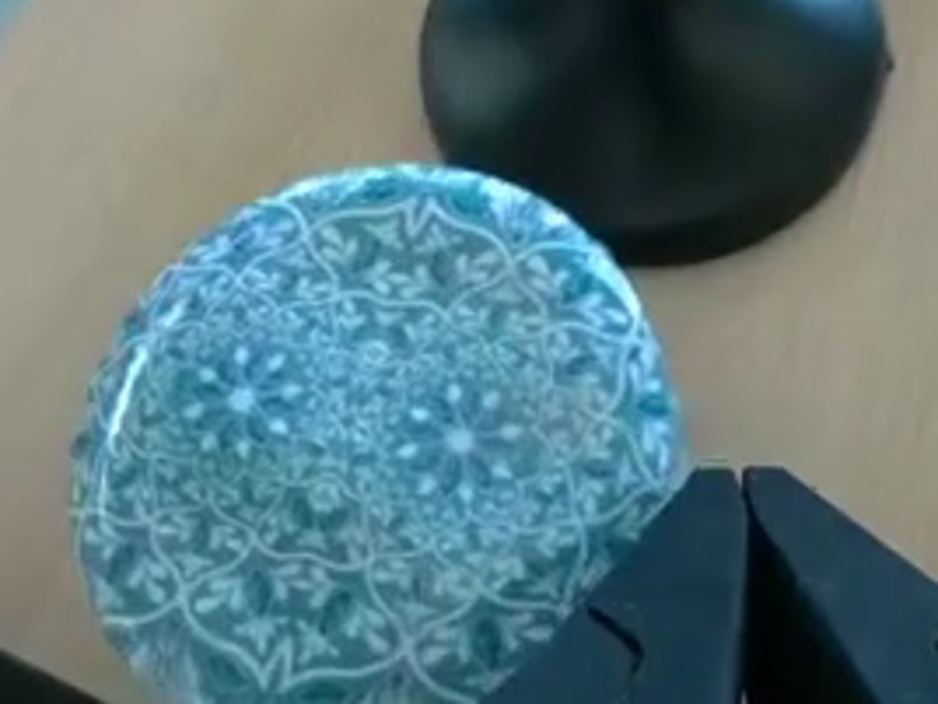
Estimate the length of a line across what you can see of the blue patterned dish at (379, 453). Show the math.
Real size ≈ 5.9 cm
Edges: (139, 671), (579, 230)
Apparent size = √((579 − 139)² + (671 − 230)²) = 623 px
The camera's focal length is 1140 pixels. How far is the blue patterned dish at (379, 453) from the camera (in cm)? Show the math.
Distance from the camera = focal length × real size ÷ apparent size = 1140 × 5.9 ÷ 623 = 10.8 cm
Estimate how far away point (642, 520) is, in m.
0.106
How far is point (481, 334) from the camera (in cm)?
11.3
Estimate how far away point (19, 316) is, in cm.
16.6
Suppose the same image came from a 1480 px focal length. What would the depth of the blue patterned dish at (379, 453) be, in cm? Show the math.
Distance from the camera = focal length × real size ÷ apparent size = 1480 × 5.9 ÷ 623 = 14.0 cm
